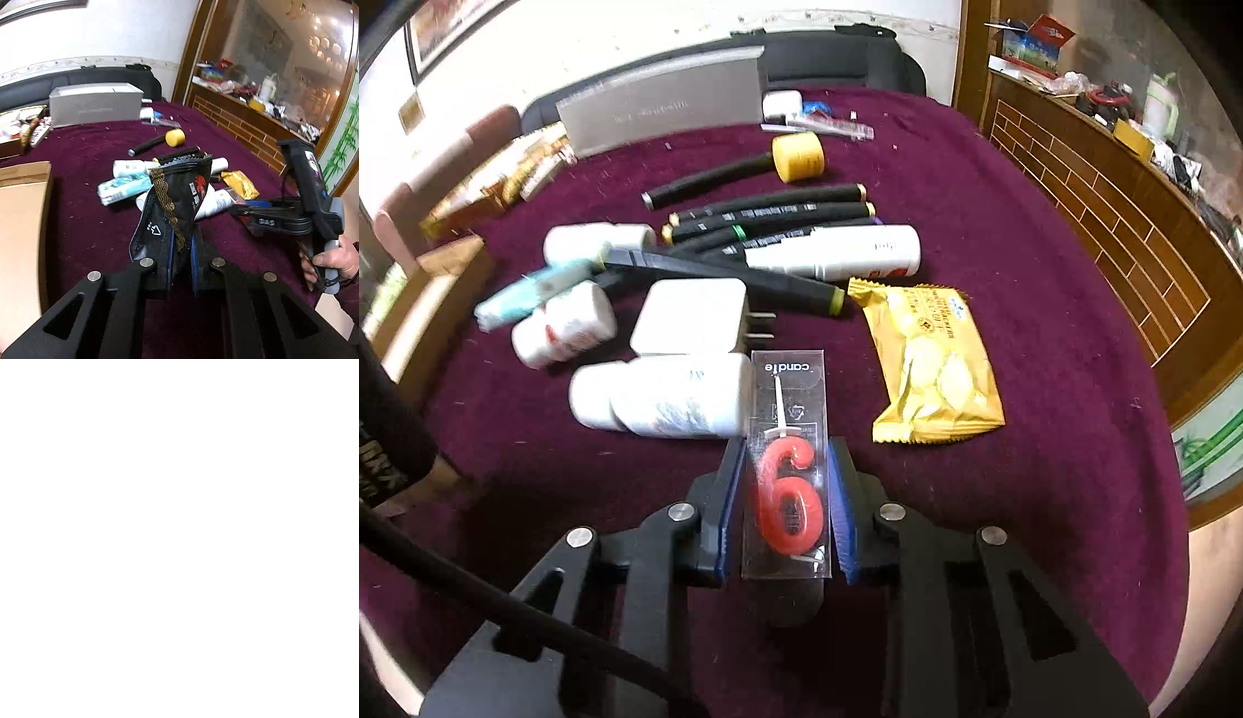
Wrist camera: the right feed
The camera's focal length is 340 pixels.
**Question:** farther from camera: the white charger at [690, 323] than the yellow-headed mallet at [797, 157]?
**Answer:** no

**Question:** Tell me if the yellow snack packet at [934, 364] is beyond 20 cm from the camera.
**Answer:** no

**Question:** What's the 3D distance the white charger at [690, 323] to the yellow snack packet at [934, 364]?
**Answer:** 10.7 cm

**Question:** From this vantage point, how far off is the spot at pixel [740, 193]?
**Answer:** 25.5 cm

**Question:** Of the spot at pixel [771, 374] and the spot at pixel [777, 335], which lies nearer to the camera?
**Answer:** the spot at pixel [771, 374]

